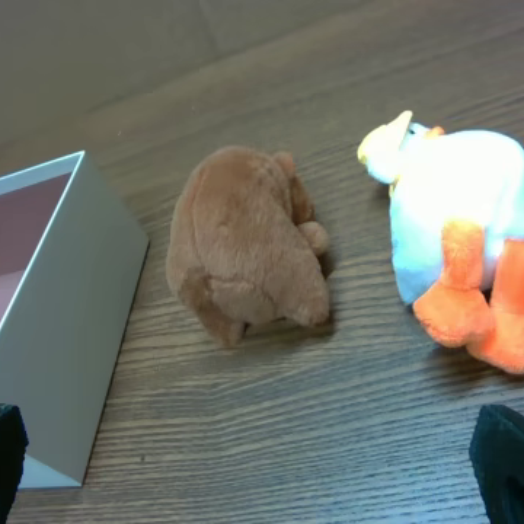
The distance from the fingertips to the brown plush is 5.7 inches.
